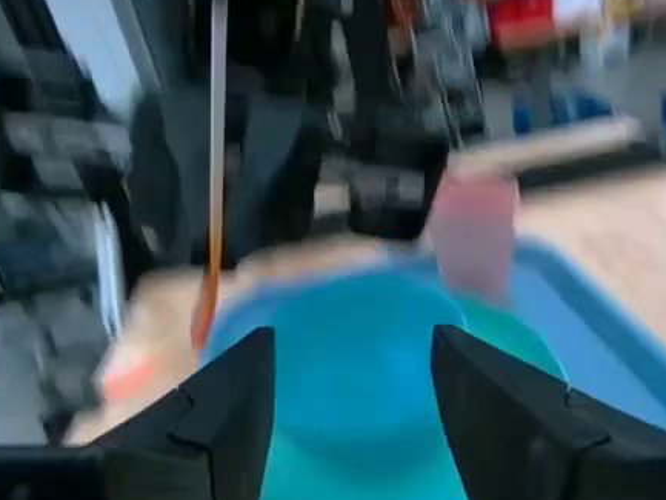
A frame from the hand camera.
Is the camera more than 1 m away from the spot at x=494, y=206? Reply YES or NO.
NO.
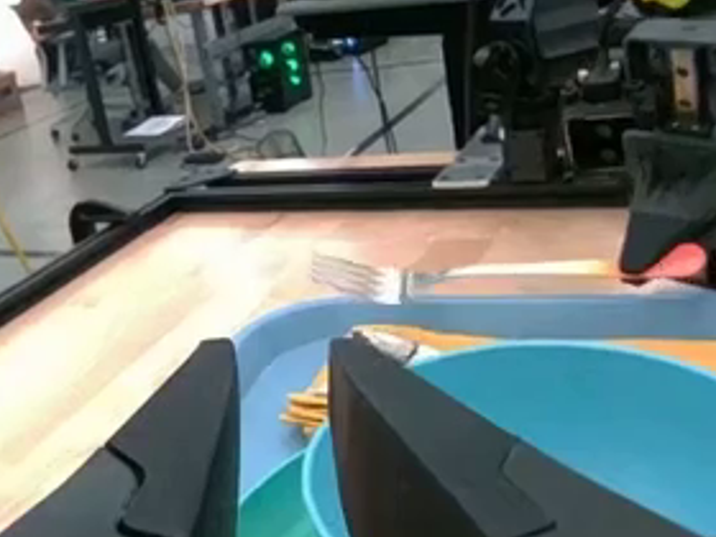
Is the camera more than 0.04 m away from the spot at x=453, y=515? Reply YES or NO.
YES.
